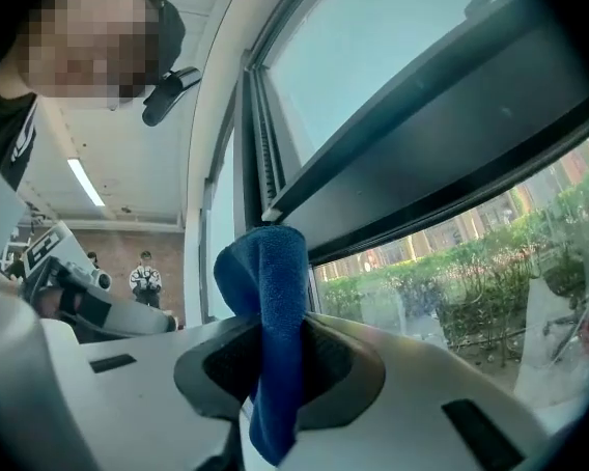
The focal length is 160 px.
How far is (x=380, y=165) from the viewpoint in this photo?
0.125m

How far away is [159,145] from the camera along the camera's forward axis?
5.035 ft

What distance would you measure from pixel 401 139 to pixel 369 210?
6.9cm

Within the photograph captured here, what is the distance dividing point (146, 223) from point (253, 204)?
4051 millimetres

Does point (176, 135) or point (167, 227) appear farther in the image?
point (167, 227)

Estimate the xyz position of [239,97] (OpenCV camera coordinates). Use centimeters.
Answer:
(-18.0, -47.3, 41.1)

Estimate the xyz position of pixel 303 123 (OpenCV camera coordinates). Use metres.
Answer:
(0.022, -0.247, 0.306)

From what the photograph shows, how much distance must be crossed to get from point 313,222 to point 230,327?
15.1cm

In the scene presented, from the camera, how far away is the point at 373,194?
5.33 inches

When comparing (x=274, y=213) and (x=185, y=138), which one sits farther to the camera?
(x=185, y=138)

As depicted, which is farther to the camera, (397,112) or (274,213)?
(274,213)

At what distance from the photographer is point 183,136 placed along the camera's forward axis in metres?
1.393

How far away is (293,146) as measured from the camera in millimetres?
305

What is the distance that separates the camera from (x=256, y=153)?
0.299 m

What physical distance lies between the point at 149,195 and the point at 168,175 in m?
0.776

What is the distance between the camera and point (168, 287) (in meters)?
2.778

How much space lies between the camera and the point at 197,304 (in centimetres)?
225.2

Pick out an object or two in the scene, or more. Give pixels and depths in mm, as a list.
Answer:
- cloth [268, 286]: 93 mm
